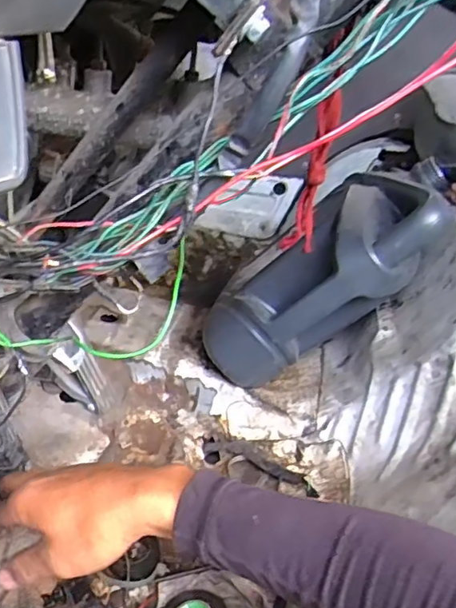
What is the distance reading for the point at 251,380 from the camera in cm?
79.1

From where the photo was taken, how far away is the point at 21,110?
0.25 m

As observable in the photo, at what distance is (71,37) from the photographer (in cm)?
44.6

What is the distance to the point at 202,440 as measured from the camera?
2.590 ft

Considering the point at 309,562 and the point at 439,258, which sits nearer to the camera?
the point at 309,562

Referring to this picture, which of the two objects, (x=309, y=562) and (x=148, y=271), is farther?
(x=148, y=271)

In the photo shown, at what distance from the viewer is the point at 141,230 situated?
367 millimetres

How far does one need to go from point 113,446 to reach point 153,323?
0.26m

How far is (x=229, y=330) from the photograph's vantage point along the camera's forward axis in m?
0.78

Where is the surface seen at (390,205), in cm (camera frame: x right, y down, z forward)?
(18.9, -11.1, 74.8)

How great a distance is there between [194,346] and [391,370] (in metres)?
0.32

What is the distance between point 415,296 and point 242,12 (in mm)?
520

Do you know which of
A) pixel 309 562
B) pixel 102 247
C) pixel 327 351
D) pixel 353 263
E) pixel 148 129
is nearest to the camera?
pixel 309 562

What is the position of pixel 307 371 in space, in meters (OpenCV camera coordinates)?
(0.114, 0.106, 0.867)

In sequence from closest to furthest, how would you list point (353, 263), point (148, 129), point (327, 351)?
point (148, 129), point (353, 263), point (327, 351)

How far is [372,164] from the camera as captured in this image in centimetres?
144.5

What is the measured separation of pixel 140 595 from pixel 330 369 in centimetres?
43.2

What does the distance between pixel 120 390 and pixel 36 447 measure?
17.7 cm

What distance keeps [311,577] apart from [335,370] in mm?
555

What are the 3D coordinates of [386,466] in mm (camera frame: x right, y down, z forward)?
(171, 181, 634)

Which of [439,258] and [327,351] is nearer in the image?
[439,258]

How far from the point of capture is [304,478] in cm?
72.0

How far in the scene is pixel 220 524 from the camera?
0.31 meters
